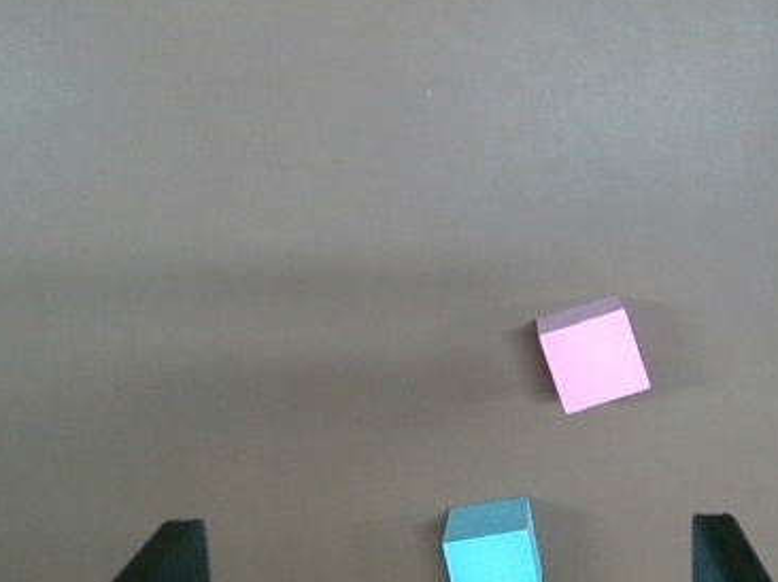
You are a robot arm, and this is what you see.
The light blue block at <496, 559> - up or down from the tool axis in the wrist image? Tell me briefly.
I'd say down.
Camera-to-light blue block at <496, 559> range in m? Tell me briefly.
The depth is 0.57m.
